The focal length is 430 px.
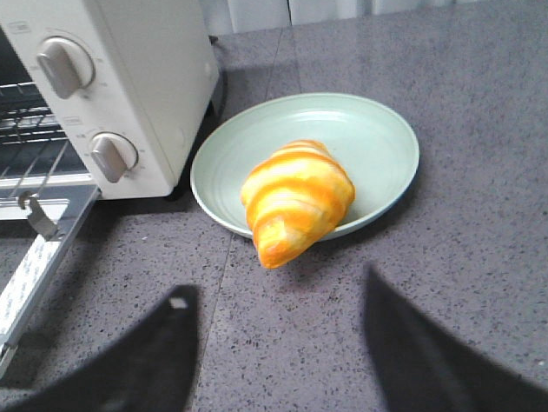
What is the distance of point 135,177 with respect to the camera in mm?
346

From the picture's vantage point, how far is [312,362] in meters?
0.27

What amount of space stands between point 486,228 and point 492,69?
0.23m

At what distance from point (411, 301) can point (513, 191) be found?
0.431 feet

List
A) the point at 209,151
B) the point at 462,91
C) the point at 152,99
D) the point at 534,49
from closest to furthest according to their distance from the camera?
the point at 152,99 → the point at 209,151 → the point at 462,91 → the point at 534,49

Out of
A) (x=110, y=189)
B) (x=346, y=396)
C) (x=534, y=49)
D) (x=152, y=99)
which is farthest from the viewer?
(x=534, y=49)

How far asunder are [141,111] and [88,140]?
0.05 meters

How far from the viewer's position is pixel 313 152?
305 mm

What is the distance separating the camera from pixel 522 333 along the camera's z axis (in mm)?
257

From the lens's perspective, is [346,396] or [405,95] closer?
[346,396]

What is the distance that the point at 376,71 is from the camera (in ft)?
1.64

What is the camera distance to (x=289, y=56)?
0.57 meters

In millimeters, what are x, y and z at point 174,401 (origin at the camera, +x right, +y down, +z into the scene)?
(-21, 42, 94)

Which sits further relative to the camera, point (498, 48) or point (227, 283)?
point (498, 48)

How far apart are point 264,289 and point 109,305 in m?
0.12

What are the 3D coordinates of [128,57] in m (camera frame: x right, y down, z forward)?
(-0.100, -0.101, 0.291)

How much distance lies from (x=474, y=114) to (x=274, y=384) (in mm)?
312

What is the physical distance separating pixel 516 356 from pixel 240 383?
0.16 m

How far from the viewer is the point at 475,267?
29.3 cm

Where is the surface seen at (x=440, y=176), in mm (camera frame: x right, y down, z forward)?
(140, -25, 361)

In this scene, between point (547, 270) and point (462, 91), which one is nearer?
point (547, 270)

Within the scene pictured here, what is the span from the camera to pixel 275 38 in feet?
2.02

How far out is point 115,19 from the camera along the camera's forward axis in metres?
0.28
